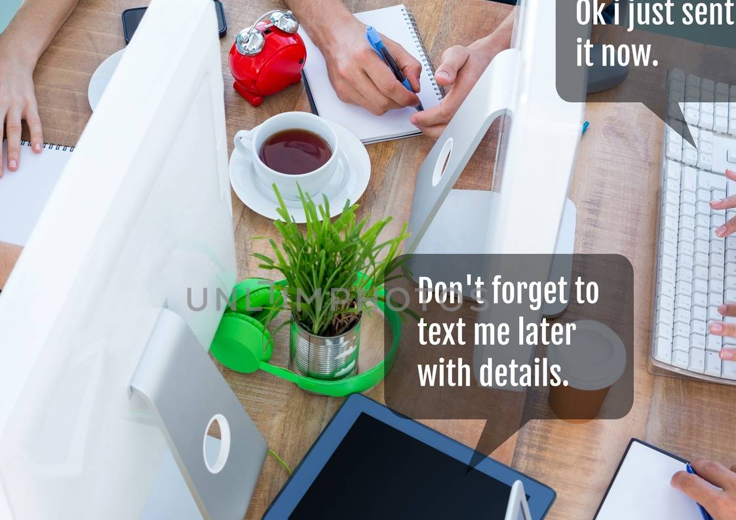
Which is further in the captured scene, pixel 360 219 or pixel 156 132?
pixel 360 219

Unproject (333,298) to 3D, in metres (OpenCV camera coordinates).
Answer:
(-0.03, 0.04, 0.83)

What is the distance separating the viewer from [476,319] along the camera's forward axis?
1.01 meters

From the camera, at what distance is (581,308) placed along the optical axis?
102 centimetres

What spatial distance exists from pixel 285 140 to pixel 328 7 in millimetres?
302

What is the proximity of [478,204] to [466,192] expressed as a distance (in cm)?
3

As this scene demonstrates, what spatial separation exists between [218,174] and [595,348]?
44cm

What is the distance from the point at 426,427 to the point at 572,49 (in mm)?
409

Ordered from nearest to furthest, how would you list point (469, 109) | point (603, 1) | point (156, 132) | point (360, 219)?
point (156, 132), point (469, 109), point (360, 219), point (603, 1)

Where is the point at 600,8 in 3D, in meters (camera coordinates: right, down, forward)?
(0.35, -0.38, 1.30)

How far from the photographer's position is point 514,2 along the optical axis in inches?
64.0

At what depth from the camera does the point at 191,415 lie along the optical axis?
0.70 m

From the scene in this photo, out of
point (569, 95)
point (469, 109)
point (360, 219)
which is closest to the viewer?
point (569, 95)

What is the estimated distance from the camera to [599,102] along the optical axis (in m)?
1.23

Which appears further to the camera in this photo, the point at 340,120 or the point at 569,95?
the point at 340,120

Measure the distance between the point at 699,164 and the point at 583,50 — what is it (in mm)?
479

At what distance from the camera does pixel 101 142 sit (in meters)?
0.56

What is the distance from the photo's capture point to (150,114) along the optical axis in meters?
0.59

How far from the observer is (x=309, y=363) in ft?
2.94

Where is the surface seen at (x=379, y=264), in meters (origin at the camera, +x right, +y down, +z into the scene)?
(0.01, 0.01, 0.87)

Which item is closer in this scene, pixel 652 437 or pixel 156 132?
pixel 156 132

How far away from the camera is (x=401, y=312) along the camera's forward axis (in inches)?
38.9

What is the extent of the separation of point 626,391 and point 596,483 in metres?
0.12
